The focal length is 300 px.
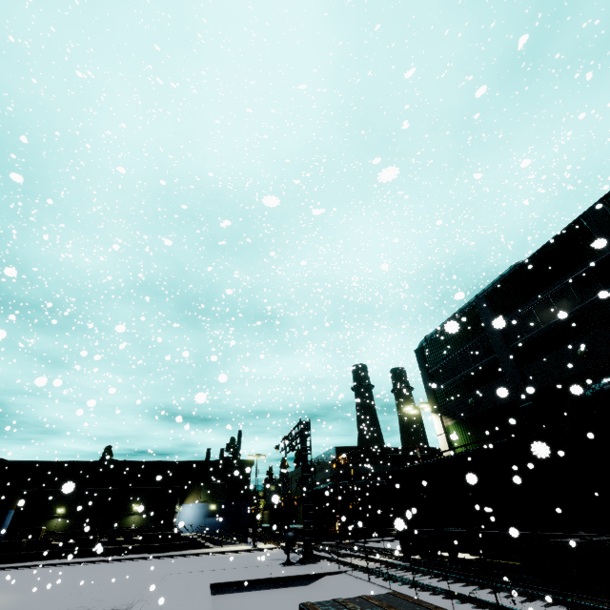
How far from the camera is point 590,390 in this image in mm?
13609

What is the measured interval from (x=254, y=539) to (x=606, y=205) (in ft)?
136

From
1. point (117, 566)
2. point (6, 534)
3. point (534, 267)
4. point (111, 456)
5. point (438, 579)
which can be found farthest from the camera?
point (111, 456)

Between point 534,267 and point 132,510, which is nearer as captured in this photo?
point 534,267

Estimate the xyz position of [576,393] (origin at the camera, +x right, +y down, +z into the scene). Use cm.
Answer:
(286, 93, 322)

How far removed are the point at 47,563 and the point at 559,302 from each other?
152 ft

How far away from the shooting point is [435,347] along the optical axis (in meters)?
26.2

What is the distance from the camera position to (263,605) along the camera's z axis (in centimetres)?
1289

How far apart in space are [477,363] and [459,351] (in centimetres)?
175

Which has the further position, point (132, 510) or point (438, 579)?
point (132, 510)

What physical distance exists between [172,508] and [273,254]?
138ft

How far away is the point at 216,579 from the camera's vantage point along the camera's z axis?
1614 cm

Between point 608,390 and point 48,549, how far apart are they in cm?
4914

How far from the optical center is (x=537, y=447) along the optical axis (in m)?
3.45

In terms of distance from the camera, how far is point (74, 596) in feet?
50.5

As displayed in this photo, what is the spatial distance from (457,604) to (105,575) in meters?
24.5

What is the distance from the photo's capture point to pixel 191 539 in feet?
116

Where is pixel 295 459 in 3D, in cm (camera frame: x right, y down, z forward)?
(-216, 3701, 7288)

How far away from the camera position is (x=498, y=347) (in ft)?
65.4

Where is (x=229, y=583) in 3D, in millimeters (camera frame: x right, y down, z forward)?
(-3859, 14197, 15531)

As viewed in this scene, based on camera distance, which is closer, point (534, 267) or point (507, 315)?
point (534, 267)

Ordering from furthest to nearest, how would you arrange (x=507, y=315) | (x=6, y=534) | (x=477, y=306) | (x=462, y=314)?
(x=6, y=534), (x=462, y=314), (x=477, y=306), (x=507, y=315)

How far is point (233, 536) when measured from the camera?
44.6 meters
